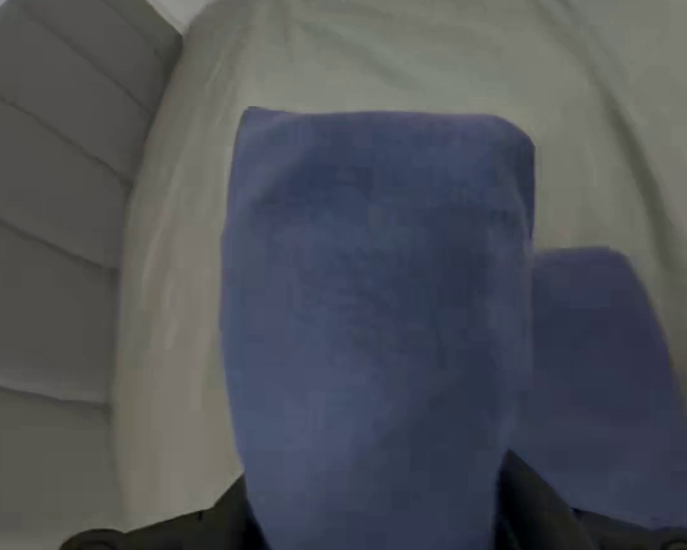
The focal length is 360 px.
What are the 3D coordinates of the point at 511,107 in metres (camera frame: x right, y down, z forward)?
(0.123, -0.127, 0.232)

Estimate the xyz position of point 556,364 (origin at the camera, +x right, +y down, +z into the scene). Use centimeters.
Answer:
(11.7, 5.1, 17.2)

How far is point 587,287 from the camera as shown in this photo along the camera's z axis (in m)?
0.173

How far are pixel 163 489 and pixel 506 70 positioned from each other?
504 mm

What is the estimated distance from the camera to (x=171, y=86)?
588 millimetres

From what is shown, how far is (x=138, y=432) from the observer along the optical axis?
0.339m

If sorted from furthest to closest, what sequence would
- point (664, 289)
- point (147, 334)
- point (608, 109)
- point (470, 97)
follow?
point (147, 334)
point (470, 97)
point (608, 109)
point (664, 289)

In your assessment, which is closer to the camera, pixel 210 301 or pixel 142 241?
pixel 210 301

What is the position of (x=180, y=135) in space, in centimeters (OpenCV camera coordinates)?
(-25.4, -21.0, 49.3)

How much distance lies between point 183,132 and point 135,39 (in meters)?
0.291

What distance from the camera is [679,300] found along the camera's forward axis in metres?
0.142

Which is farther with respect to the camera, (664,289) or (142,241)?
(142,241)

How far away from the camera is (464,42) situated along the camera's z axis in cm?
27.4

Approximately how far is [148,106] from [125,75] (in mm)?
74

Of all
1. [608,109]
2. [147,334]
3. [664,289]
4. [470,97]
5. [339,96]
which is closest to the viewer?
[664,289]

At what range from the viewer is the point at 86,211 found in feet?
1.284

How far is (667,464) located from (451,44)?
1.201 feet

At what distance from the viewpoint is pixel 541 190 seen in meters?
0.204

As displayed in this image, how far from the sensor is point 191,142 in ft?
1.507

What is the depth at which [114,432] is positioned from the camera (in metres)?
0.344

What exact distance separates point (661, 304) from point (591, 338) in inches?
1.90

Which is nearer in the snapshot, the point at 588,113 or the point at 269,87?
the point at 588,113

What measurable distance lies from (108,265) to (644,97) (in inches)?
22.83
